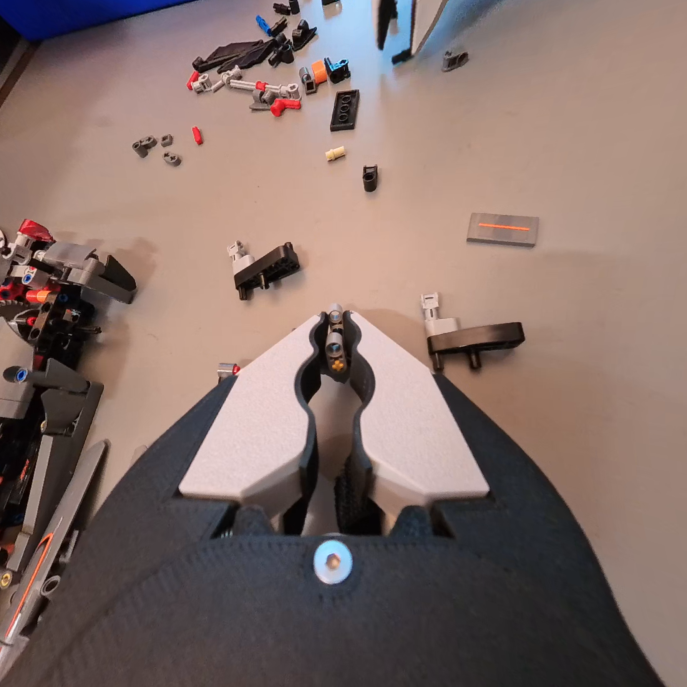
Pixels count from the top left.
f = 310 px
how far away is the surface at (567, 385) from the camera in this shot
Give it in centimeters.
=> 13.8
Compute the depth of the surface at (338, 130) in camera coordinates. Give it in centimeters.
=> 20.9
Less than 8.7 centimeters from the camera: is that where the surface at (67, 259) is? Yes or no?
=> no
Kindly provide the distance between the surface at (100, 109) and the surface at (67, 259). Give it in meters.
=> 0.191
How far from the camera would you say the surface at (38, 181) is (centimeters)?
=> 25.5
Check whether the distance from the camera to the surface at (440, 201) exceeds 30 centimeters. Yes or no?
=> no
